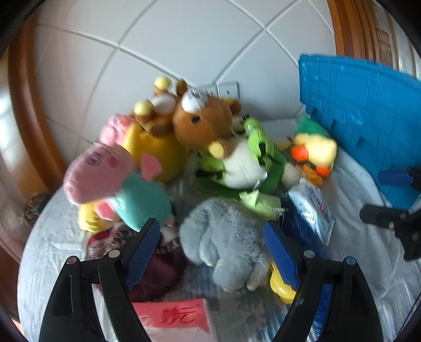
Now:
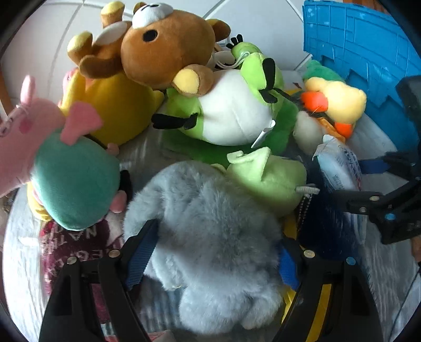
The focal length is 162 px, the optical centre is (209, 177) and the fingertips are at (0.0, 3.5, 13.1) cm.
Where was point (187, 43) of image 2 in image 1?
[216, 124]
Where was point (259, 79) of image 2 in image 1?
[257, 150]
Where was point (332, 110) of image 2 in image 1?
[312, 158]
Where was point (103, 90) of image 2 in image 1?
[156, 144]
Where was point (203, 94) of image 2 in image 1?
[225, 158]
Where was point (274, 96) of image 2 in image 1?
[264, 162]
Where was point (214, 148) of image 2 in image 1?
[231, 190]
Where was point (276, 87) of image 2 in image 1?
[268, 154]
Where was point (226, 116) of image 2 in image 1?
[238, 172]
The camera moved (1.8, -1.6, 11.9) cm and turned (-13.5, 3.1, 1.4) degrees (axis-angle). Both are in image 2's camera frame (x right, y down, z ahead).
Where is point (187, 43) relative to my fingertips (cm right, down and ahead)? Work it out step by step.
Same point in image 1: (216, 124)
Lens distortion: too large to triangulate
Depth ≈ 11.5 cm
Right of the camera ≈ -2.2 cm
Down from the camera ≈ -13.0 cm
Offset = (right, down, depth) - fingertips = (-2.2, -13.0, 11.5) - (0.0, 3.5, 13.1) = (-2.2, -16.5, -1.6) cm
Between the fingers? no
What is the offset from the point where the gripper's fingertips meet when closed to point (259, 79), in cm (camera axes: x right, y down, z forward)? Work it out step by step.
Same point in image 1: (257, 150)
Lens distortion: too large to triangulate
Depth ≈ 12.9 cm
Right of the camera ≈ 4.7 cm
Down from the camera ≈ -9.4 cm
Offset = (right, down, depth) - fingertips = (4.7, -9.4, 12.9) - (0.0, 3.5, 13.1) = (4.7, -12.9, -0.2) cm
Between the fingers? no
